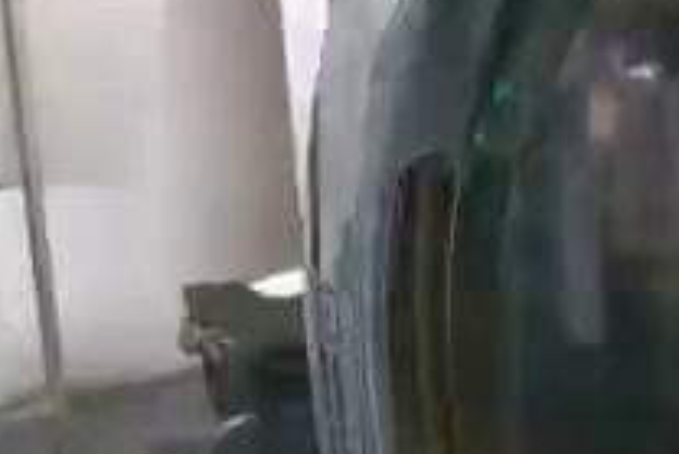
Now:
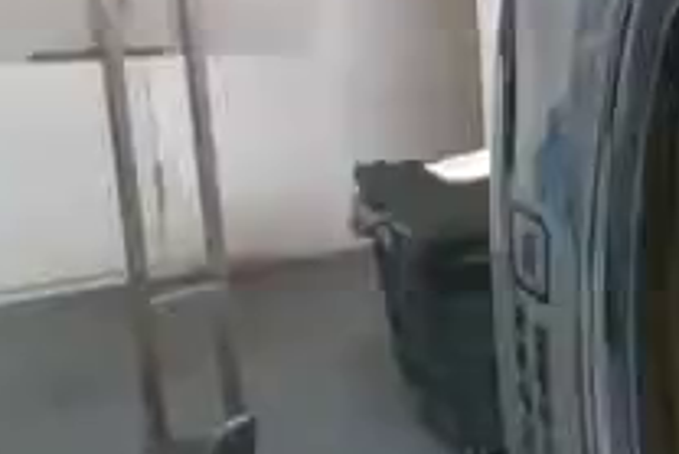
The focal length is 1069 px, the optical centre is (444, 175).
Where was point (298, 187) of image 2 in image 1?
[130, 314]
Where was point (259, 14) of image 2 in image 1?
[93, 150]
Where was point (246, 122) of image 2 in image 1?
[72, 252]
